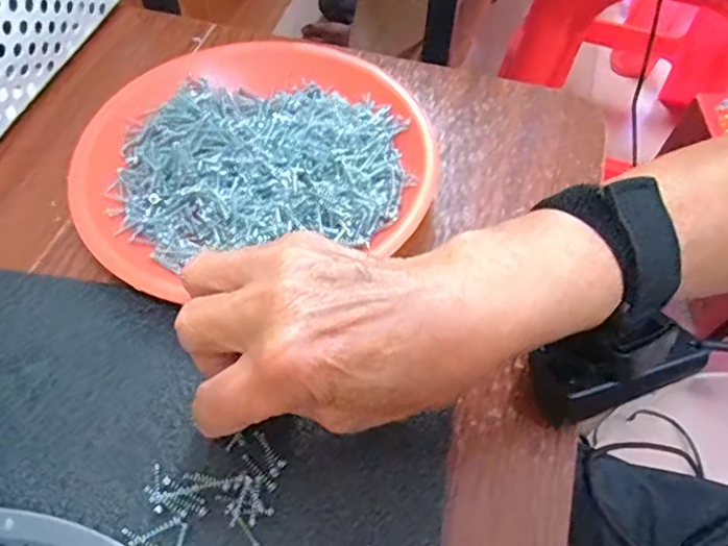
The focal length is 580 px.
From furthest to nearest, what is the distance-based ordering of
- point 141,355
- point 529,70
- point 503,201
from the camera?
point 529,70 > point 503,201 > point 141,355

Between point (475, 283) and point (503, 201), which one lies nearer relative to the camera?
point (475, 283)

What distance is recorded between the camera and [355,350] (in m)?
0.191

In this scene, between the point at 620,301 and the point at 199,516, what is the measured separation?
18.5 cm

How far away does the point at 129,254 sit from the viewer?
0.957 feet

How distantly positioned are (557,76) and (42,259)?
2.501ft

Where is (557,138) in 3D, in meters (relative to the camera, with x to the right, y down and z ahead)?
(0.124, -0.087, 0.375)

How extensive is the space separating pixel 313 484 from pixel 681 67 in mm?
1076

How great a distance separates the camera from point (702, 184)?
233 mm

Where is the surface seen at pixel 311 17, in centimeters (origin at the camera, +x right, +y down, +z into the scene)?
(-12.8, -62.1, 141.7)

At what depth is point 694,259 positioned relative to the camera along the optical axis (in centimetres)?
24.0

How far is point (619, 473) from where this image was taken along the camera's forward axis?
15.76 inches

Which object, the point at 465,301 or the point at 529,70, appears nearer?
the point at 465,301

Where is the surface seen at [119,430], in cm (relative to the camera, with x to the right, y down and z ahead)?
(-10.6, 6.9, 25.3)

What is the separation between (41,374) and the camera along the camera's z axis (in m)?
0.268

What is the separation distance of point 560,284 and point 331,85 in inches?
8.59

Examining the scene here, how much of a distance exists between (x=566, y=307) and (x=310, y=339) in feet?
0.311

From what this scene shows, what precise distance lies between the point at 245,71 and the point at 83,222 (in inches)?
5.70

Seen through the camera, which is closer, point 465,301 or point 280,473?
point 465,301

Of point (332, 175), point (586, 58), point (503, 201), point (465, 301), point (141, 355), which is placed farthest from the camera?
point (586, 58)

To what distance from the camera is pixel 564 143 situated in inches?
14.62

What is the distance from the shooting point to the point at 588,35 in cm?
103.2

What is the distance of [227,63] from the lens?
0.374 metres
